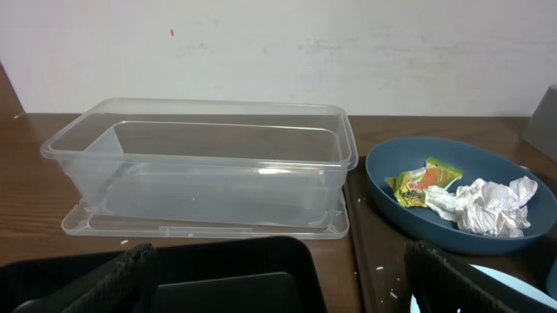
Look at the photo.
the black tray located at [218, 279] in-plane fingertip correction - 0.060 m left and 0.152 m down.
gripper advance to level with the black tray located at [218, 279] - 0.120 m.
